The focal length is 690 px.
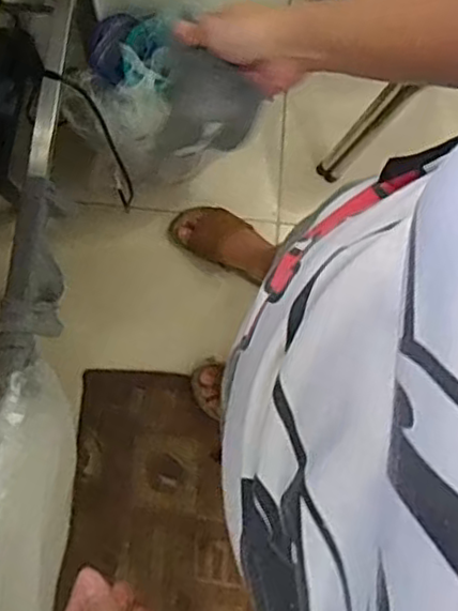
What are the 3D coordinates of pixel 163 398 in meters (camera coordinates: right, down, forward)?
(-0.126, 0.157, 1.315)

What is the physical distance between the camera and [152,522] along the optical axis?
128.4 centimetres

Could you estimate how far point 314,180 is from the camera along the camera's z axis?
135.0 centimetres

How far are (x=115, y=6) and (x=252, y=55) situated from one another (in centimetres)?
60.7

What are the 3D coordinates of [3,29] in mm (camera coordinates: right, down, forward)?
(-382, -464, 1060)

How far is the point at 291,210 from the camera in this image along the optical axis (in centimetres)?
135.6

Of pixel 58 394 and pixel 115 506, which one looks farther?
pixel 115 506

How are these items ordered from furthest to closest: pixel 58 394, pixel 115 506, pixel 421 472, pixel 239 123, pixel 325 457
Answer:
pixel 115 506, pixel 58 394, pixel 239 123, pixel 325 457, pixel 421 472

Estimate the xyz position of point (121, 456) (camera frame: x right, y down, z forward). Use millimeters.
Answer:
(-197, 253, 1292)

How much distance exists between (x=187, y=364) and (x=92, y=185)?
15.00 inches

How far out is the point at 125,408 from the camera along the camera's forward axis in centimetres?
130.4

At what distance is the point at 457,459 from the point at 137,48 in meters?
0.941

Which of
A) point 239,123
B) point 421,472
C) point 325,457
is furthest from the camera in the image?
point 239,123

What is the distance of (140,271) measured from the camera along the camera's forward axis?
1323mm

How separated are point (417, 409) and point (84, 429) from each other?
1131mm

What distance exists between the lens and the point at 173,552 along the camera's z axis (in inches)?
50.64

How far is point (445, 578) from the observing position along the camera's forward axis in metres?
0.215

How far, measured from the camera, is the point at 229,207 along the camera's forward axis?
134.3cm

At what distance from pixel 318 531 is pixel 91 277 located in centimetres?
105.4

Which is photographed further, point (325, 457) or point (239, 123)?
point (239, 123)

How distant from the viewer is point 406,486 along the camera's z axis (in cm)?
23.4

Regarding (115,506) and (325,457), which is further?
(115,506)

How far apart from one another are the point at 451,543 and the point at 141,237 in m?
1.148
